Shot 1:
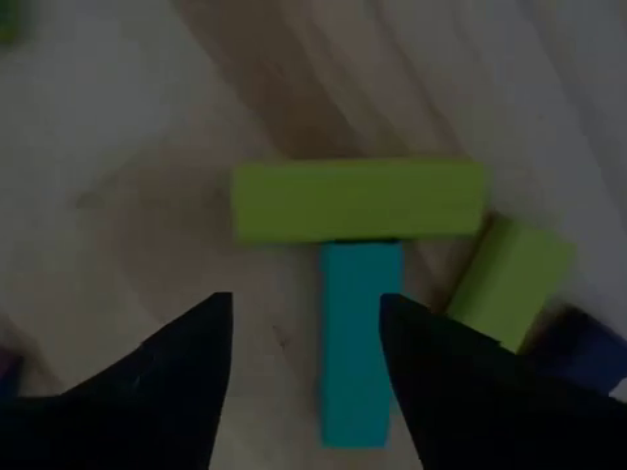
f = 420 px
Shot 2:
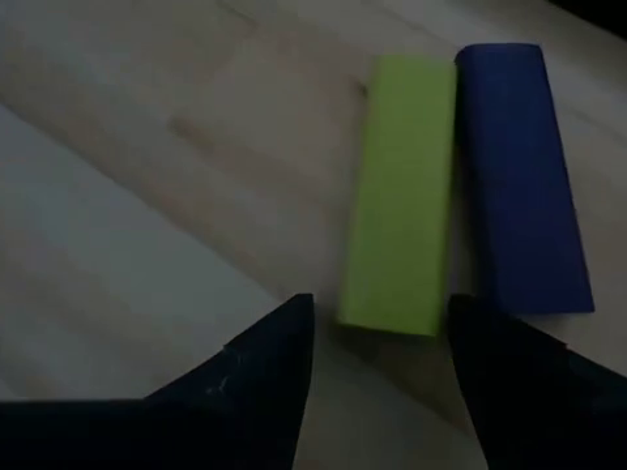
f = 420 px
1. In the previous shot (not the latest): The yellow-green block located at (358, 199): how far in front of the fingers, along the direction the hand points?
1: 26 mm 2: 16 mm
1: 26 mm
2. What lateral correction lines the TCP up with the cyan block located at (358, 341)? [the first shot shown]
19 mm right
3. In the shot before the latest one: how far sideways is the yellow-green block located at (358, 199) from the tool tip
17 mm right
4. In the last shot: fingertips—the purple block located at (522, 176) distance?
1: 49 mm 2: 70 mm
1: 49 mm
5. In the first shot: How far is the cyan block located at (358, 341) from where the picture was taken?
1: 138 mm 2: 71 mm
1: 138 mm
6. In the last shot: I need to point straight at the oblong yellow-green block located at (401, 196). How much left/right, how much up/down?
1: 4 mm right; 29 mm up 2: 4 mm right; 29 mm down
1: 4 mm right; 29 mm up
